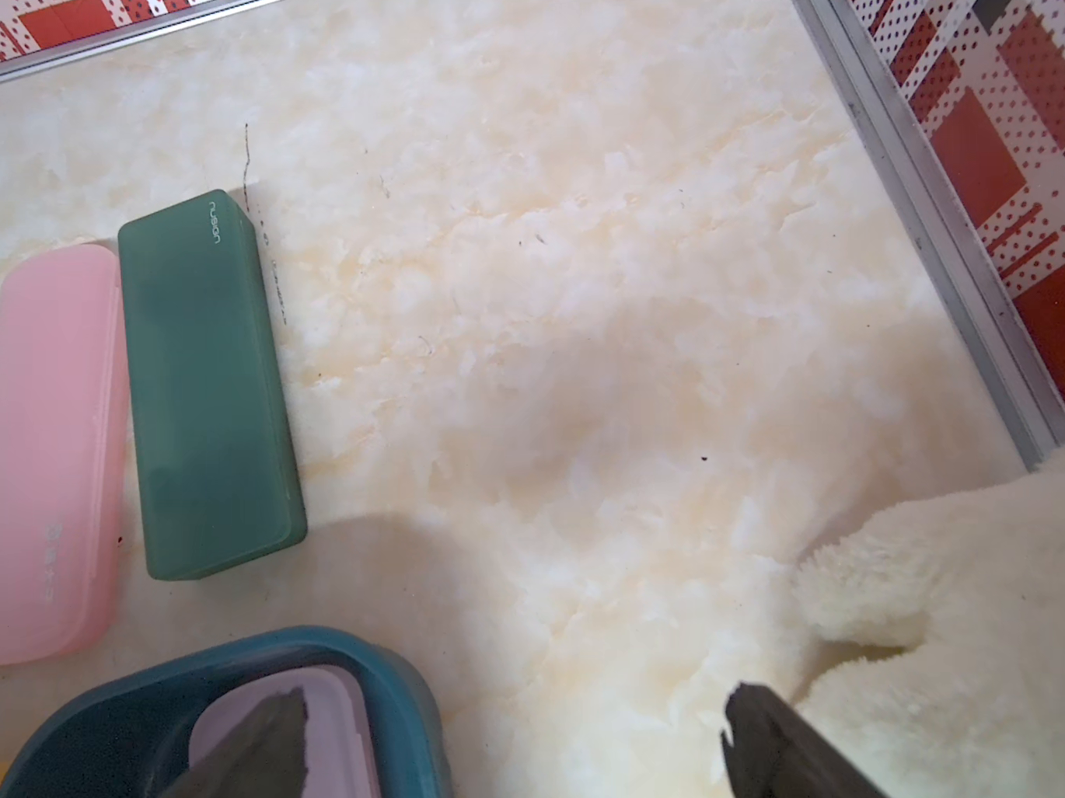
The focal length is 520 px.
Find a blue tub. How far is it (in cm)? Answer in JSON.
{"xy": [109, 752], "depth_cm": 22.4}
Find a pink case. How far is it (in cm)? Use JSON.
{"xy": [36, 555], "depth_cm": 27.1}
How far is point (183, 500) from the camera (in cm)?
26.4
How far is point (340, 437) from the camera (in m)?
0.290
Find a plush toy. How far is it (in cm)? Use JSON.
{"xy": [1057, 594], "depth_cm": 15.0}
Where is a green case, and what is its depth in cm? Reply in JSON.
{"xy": [218, 468], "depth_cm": 26.7}
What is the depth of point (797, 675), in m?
0.236
